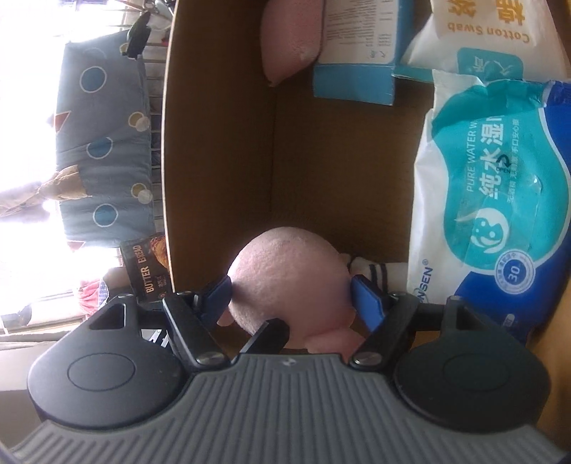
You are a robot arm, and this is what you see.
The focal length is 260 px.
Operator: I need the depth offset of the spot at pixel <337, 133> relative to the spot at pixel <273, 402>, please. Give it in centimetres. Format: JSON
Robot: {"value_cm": 18.7}
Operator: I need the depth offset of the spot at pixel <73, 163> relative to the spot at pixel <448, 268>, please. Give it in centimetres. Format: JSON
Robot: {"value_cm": 142.0}
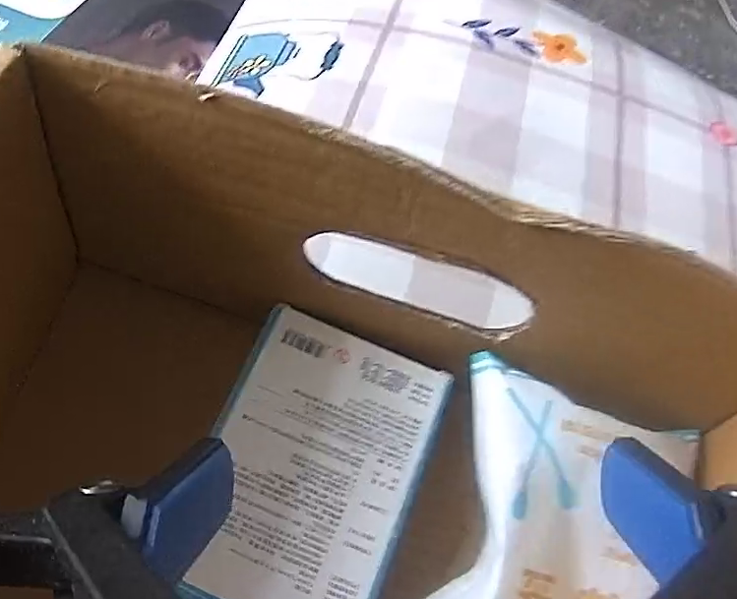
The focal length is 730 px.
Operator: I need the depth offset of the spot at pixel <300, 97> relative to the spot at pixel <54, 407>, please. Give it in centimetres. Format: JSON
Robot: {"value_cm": 11.8}
